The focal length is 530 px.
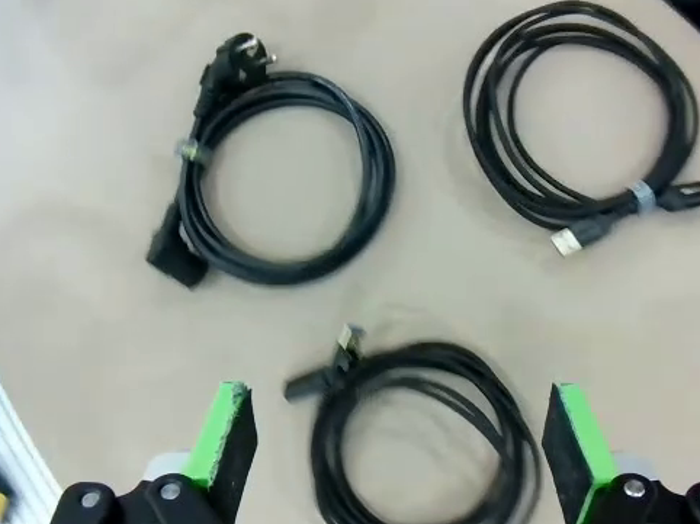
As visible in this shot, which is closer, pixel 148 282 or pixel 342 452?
pixel 342 452

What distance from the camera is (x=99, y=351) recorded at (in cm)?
36.2

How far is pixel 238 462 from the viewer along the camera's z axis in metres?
0.118

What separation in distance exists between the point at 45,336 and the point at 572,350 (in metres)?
0.393

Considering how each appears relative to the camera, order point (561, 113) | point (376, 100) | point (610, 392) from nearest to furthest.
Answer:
point (610, 392) → point (561, 113) → point (376, 100)

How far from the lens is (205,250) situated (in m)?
0.335

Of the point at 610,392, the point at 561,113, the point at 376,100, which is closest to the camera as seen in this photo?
the point at 610,392

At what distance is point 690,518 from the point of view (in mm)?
79

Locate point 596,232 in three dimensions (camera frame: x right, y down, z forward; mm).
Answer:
(141, -17, 277)

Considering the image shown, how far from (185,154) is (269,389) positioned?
0.167m

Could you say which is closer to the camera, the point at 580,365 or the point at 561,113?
the point at 580,365

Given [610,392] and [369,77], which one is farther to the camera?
[369,77]

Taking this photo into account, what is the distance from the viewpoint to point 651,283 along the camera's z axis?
0.932 ft

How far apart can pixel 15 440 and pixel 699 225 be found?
2.455 feet

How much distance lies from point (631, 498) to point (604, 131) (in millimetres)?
274

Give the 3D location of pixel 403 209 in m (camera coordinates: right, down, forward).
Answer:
(0.033, -0.033, 0.324)

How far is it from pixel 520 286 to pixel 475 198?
0.201 feet

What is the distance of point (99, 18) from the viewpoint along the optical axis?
40.8cm

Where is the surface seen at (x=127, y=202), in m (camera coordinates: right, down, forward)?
(-0.169, -0.045, 0.372)

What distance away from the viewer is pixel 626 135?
0.977 feet

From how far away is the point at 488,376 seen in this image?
0.288m

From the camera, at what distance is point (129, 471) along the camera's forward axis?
1.132 feet

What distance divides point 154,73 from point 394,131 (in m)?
0.204
